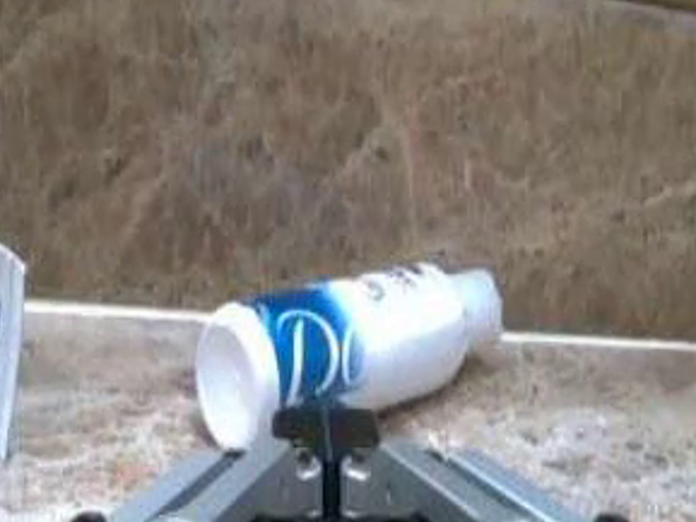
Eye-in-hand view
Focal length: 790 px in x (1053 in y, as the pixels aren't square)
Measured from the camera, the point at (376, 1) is 31.3cm away.
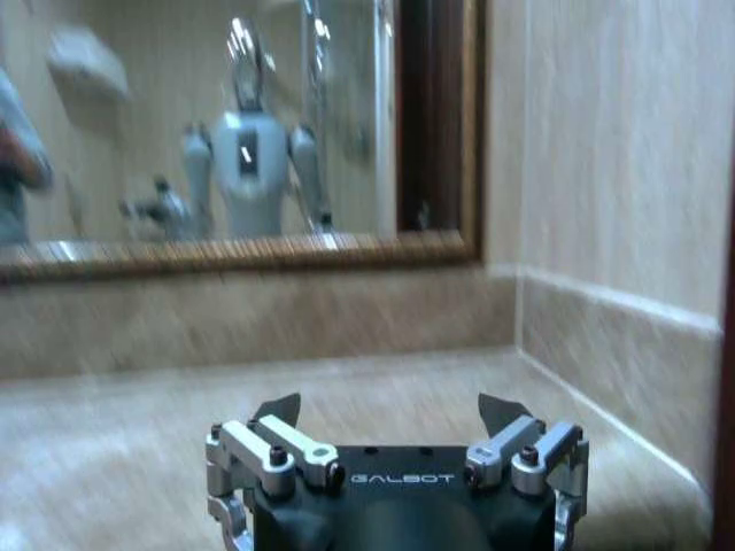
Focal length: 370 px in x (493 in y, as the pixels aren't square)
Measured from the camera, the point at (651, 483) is 39.3cm away.
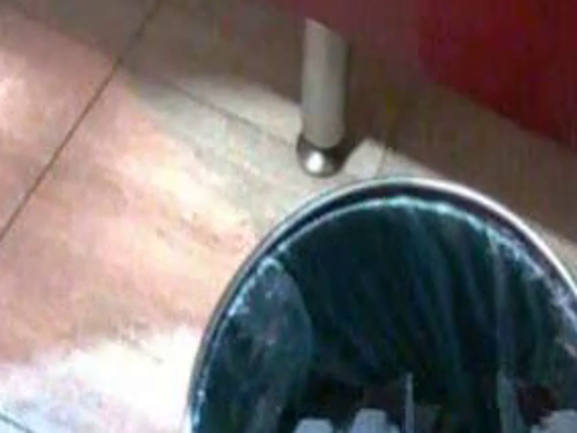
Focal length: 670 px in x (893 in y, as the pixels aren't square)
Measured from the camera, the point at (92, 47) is 74.9cm away.
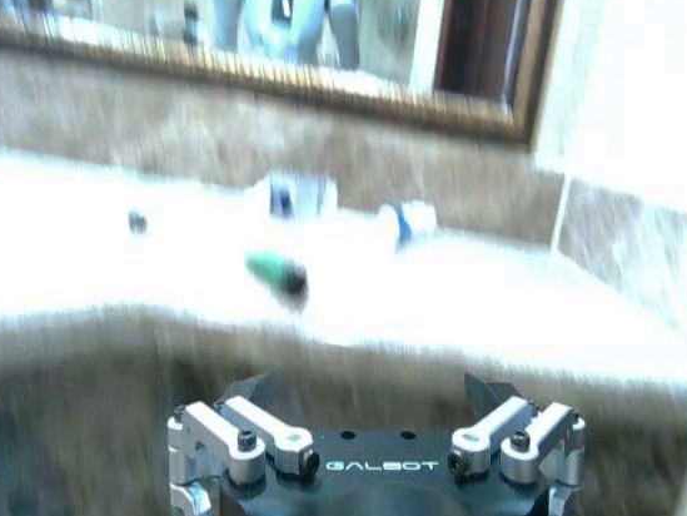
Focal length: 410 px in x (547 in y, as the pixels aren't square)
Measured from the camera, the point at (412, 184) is 72.9cm away.
